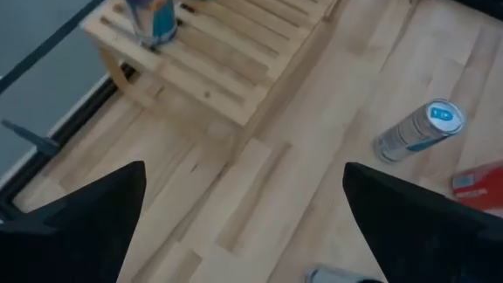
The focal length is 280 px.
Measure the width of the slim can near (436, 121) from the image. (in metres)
Roughly 0.053 m.
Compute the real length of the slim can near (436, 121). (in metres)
Roughly 0.137 m.
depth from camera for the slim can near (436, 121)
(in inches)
Roughly 14.3 in.
